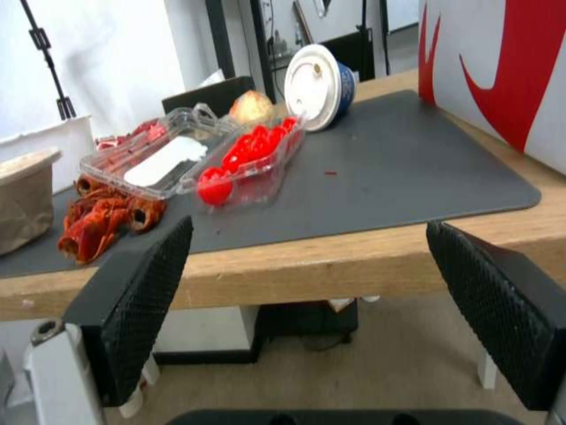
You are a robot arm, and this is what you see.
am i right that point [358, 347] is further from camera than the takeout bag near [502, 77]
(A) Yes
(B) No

A

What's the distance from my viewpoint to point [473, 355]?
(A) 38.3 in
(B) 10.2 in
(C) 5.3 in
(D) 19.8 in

A

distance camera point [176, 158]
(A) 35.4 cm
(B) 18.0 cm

A

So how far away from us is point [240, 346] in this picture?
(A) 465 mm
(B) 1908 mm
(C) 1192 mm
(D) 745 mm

C

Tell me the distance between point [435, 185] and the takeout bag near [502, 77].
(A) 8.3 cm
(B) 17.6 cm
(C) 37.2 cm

A

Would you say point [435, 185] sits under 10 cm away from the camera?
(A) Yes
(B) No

B

